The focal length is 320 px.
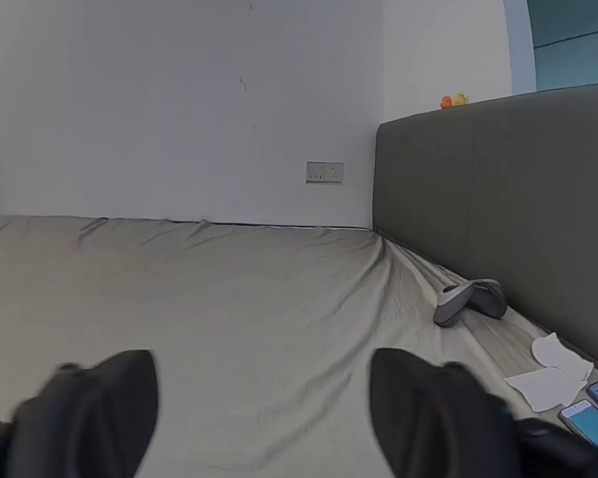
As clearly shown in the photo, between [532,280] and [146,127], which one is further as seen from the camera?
[146,127]

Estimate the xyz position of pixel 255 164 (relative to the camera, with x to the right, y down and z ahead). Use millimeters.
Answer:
(-194, -335, 1416)

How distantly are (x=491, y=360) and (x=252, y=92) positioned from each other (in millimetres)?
1330

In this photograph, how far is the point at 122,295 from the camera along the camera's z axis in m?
0.65

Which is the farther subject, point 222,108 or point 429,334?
point 222,108

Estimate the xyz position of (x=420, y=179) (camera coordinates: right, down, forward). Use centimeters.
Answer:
(42.5, -20.0, 105.8)

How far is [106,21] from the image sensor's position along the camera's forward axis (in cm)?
110.4

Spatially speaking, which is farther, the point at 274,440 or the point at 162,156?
the point at 162,156

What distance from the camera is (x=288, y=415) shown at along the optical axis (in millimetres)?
374

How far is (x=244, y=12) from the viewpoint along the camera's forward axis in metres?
1.23

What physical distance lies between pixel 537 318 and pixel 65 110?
1898mm

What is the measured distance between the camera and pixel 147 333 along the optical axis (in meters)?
0.52

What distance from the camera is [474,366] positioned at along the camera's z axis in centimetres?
46.7

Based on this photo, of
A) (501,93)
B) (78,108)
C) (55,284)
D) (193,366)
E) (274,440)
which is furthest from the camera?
(78,108)

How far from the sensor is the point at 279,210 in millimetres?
1487

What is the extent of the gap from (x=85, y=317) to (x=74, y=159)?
3.612 feet

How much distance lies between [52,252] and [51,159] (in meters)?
0.69

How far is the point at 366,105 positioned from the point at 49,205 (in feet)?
5.40

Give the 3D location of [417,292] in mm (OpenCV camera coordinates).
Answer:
(301, 136, 779)

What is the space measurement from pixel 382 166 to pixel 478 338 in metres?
0.98

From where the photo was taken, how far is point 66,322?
1.631ft

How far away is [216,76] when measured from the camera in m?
1.28

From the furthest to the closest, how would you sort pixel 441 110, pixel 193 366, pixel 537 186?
pixel 441 110
pixel 537 186
pixel 193 366
